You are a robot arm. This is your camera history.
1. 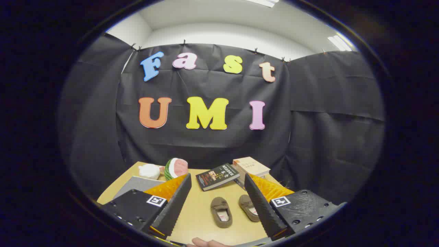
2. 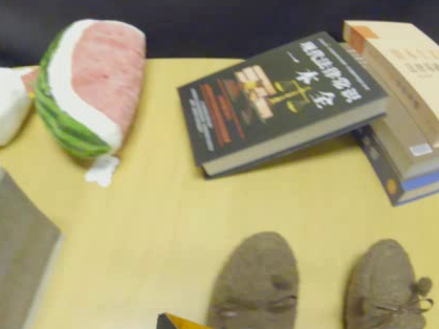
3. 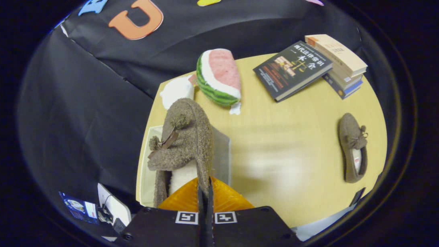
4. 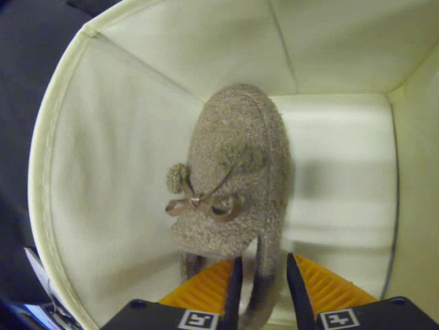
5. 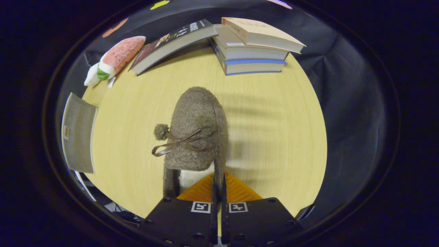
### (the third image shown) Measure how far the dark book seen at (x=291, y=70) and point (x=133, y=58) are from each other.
Around 88.2 cm

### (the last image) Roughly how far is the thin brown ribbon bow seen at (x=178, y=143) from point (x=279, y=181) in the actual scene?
Around 18.4 cm

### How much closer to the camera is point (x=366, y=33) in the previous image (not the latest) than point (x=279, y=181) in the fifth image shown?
7.7 cm

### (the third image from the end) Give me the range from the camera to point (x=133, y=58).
Around 59.2 cm

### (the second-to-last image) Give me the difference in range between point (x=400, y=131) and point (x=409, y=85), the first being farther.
Around 2.7 cm

